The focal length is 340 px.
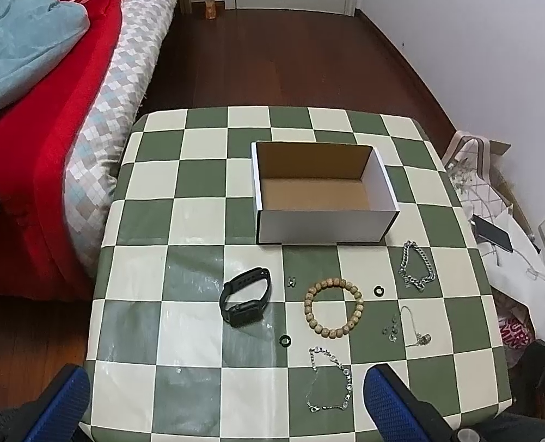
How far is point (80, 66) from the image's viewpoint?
60.5 centimetres

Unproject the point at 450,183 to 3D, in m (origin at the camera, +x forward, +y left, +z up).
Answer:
(0.527, -0.314, 0.074)

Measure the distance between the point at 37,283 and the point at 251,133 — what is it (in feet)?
1.62

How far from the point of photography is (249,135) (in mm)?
540

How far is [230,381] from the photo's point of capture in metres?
0.32

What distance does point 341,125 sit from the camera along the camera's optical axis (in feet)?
1.90

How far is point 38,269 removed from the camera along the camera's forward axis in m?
0.49

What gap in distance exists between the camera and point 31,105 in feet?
1.66

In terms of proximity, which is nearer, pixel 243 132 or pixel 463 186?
pixel 243 132

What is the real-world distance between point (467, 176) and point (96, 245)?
3.193ft

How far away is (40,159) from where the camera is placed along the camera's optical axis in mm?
424

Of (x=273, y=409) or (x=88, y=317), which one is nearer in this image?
(x=273, y=409)

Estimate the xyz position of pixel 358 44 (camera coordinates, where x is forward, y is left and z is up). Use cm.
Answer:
(177.0, -54.2, 106.6)

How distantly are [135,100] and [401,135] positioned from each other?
536mm

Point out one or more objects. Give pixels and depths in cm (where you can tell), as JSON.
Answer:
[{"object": "pendant", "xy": [424, 340], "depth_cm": 36.3}, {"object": "green-and-cream checkered table", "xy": [168, 280], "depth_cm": 38.2}, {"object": "fine silver chain", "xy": [329, 381]}, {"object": "black wristband", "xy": [245, 303], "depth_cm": 34.5}, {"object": "chunky silver chain", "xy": [417, 267]}, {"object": "open white cardboard box", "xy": [323, 193], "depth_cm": 47.8}]

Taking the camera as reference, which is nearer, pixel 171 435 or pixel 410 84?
pixel 171 435

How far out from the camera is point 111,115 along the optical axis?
1.837 feet

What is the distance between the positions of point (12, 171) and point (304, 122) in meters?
0.49
